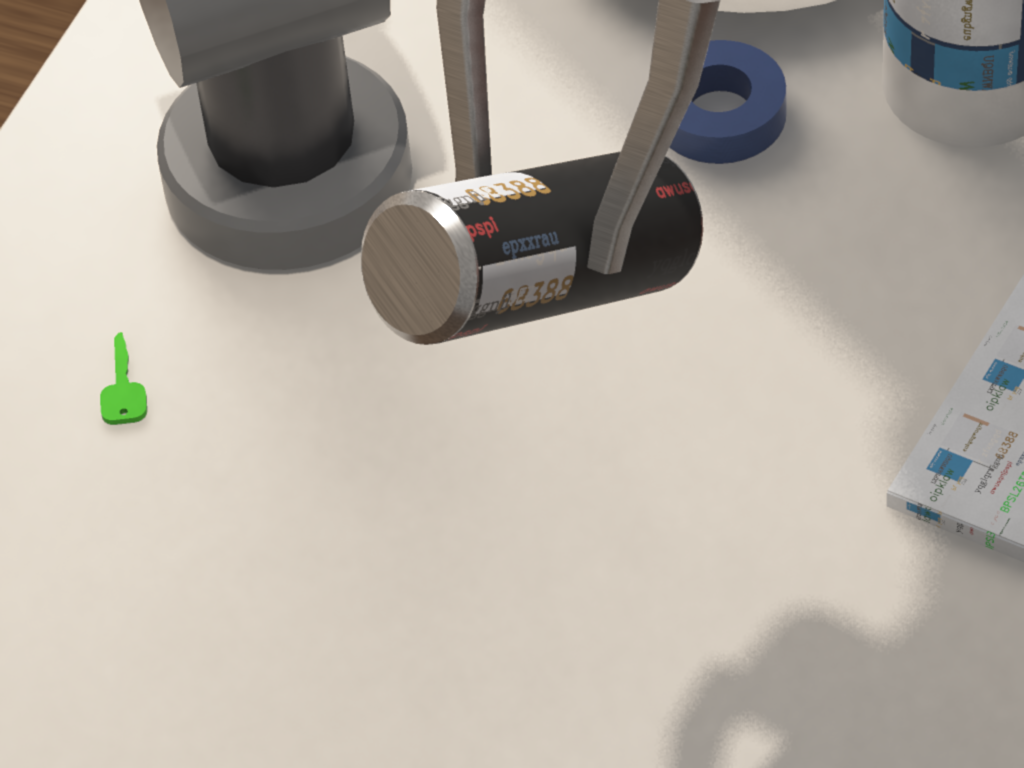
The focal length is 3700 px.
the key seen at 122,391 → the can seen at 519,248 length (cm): 51
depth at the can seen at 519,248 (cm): 126
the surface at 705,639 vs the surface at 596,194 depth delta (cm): 33
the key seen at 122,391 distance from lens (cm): 173
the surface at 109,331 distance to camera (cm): 176
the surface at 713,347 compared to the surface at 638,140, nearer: surface at 638,140
